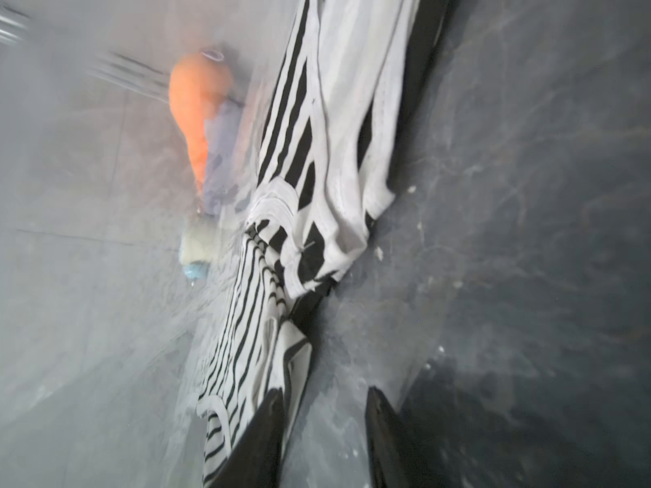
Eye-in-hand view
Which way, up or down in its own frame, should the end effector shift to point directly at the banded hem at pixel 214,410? down
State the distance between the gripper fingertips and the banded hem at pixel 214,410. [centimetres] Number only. 21.8
